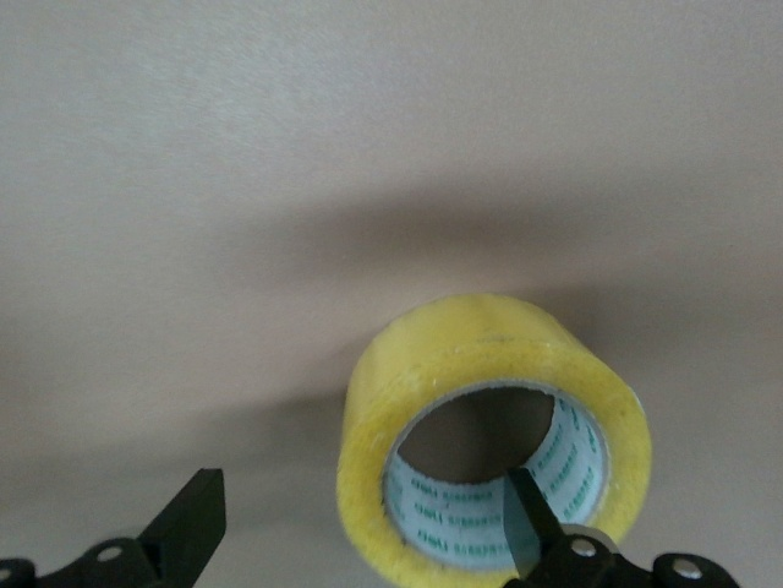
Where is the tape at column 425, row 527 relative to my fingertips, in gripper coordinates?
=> right by 2.2 centimeters, down by 2.7 centimeters, forward by 1.5 centimeters
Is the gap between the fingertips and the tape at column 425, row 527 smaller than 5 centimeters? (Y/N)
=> Y
